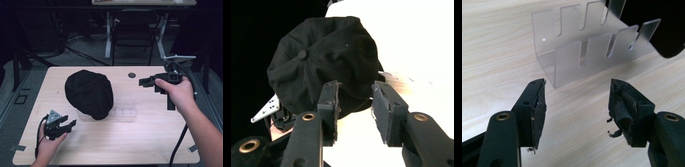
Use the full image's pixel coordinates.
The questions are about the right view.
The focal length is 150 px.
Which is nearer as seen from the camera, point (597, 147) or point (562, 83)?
point (597, 147)

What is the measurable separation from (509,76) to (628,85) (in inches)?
6.17

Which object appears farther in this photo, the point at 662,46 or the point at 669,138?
the point at 662,46

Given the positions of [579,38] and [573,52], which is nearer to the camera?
[573,52]

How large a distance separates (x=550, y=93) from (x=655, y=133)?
0.135 m

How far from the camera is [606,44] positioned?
177 mm

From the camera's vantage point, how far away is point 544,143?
0.503 ft

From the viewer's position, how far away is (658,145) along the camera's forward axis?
72 mm

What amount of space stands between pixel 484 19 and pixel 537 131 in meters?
0.271

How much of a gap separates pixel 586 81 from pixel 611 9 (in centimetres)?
11.4

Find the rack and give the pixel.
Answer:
(581,52)

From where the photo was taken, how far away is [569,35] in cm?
22.4

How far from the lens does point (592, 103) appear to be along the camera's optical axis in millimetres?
189

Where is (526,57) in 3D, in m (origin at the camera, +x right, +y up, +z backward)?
(-0.070, 0.038, -0.220)

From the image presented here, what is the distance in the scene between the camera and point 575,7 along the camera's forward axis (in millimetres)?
193

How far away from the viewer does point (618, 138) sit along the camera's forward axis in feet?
0.546

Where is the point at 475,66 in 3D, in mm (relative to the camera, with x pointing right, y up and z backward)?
(-134, 23, -199)

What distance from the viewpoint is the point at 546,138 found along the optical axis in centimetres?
15.6
